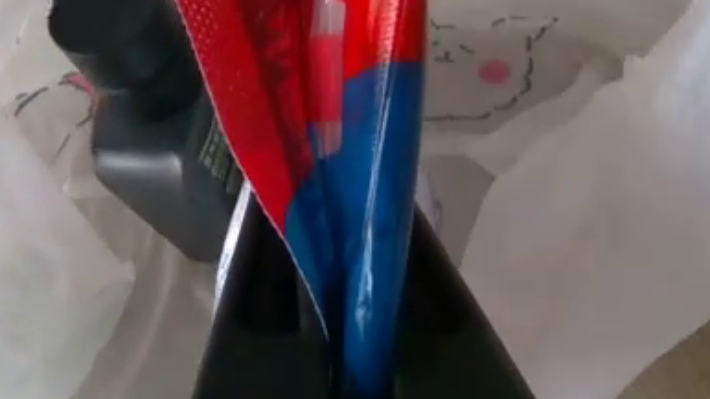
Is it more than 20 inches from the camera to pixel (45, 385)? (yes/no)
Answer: No.
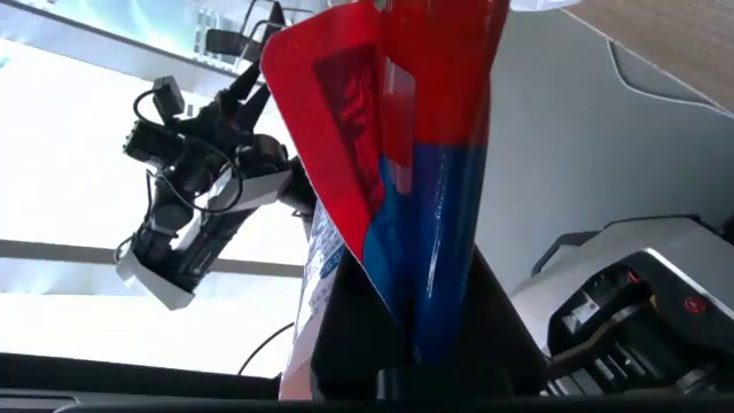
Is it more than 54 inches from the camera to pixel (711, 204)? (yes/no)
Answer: No.
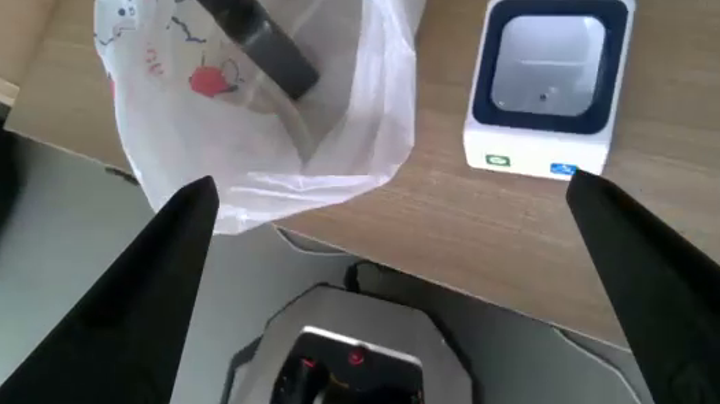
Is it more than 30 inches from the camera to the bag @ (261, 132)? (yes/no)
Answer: No.
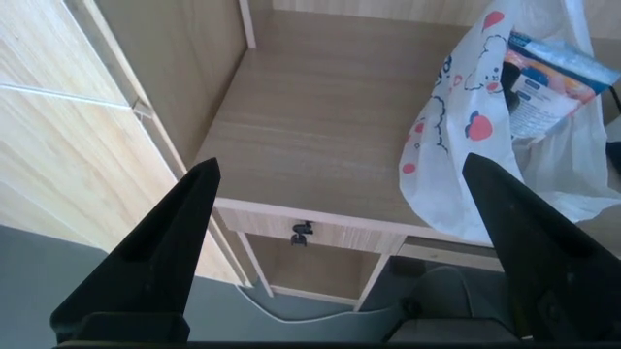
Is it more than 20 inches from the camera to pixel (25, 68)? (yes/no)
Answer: No.
